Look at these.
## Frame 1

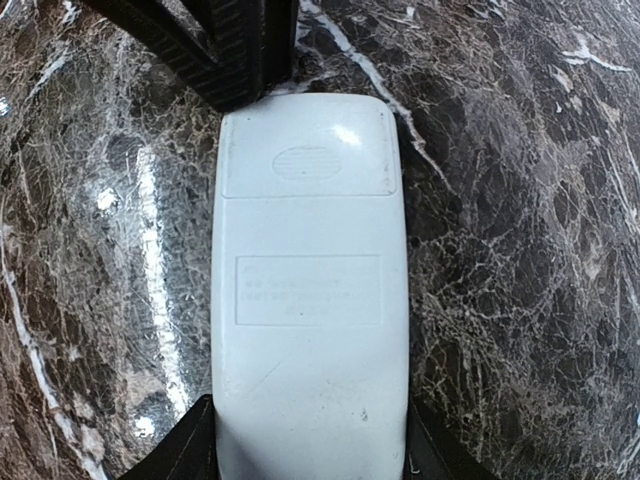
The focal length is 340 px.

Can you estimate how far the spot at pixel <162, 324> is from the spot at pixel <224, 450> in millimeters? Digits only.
45
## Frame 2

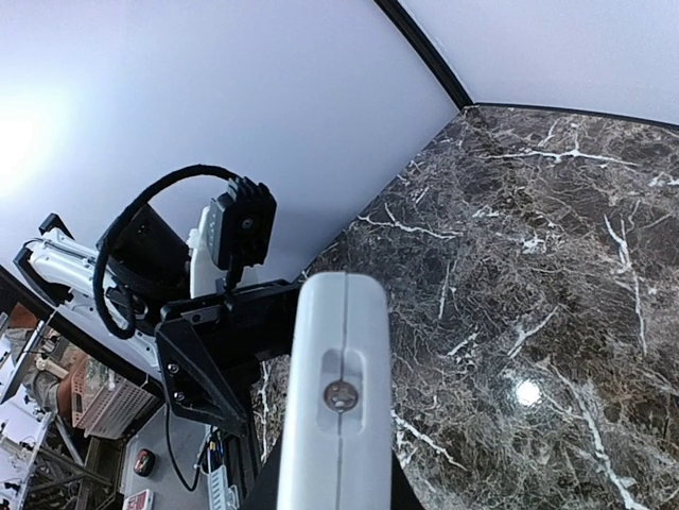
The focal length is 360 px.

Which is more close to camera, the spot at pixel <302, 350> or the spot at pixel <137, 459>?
spot at pixel <302, 350>
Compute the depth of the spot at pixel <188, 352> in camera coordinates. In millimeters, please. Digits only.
184
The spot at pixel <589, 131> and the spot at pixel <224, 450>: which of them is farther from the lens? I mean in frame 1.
spot at pixel <589, 131>
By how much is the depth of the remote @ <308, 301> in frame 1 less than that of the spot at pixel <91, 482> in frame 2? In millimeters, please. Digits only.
2296
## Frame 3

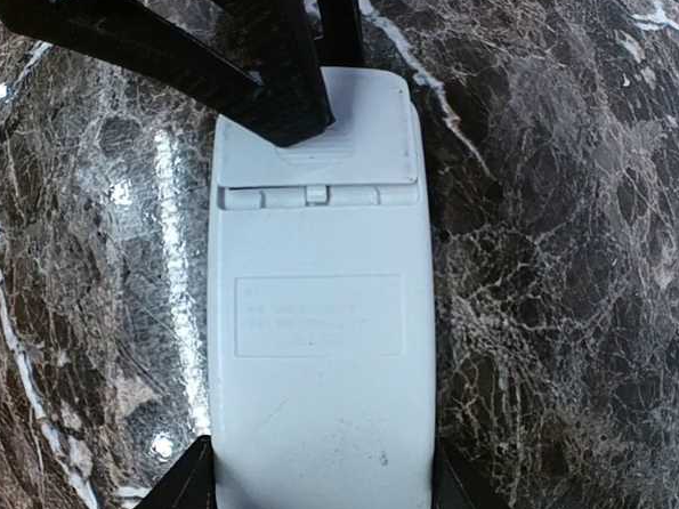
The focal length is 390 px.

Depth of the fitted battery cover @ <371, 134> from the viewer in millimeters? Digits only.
92
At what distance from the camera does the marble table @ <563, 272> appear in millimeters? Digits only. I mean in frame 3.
103
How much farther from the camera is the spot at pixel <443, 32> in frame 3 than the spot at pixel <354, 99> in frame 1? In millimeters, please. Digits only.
20
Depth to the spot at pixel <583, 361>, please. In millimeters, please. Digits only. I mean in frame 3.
99
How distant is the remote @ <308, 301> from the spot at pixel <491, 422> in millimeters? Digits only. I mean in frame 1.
81
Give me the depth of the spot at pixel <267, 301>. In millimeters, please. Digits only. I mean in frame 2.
246
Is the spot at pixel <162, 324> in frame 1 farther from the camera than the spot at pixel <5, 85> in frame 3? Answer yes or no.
No.
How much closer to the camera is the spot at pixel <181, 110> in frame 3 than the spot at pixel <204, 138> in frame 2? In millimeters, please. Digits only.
534
